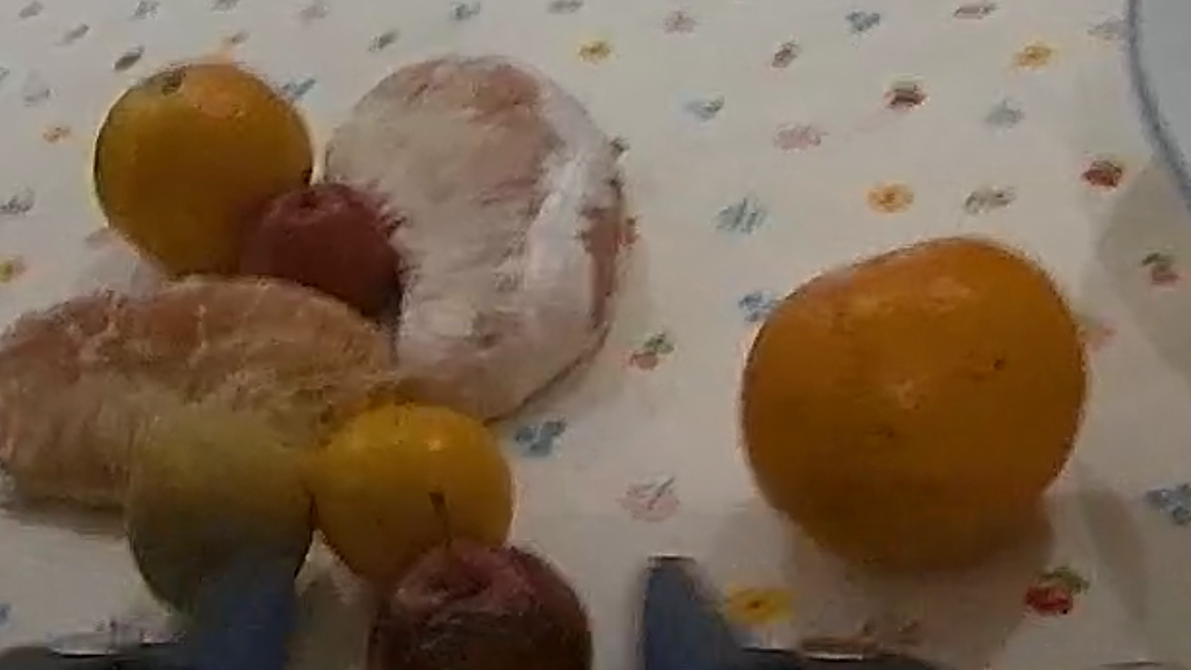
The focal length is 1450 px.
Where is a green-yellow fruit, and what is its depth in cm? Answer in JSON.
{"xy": [219, 492], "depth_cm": 17.9}
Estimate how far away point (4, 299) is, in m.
0.26
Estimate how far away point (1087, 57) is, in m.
0.25
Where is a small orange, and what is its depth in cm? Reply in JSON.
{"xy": [918, 388], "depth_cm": 15.6}
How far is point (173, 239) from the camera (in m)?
0.24
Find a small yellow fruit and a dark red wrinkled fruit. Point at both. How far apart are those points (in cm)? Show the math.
Small yellow fruit: pixel (401, 483), depth ~ 17.6 cm
Dark red wrinkled fruit: pixel (477, 657), depth ~ 15.6 cm
Difference in the image plane ~ 1.9 cm
Depth difference = 17.6 - 15.6 = 2.0 cm
Distance = sqrt(difference in the image plane**2 + depth difference**2) = sqrt(1.9**2 + 2.0**2) = 2.8 cm
